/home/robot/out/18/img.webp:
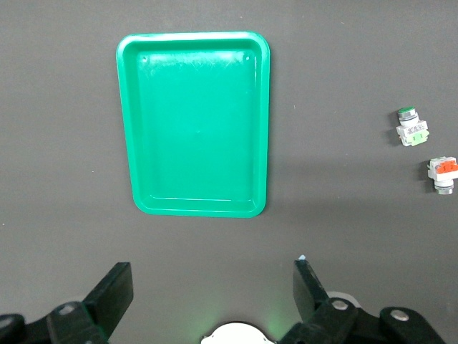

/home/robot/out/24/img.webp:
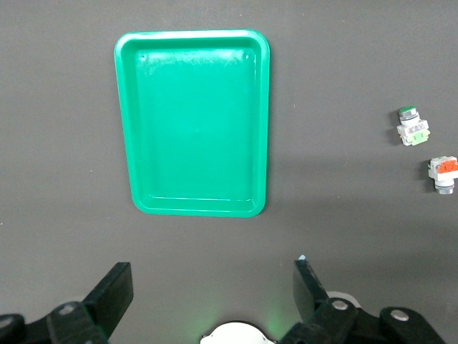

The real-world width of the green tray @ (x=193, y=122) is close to 26.4 centimetres.
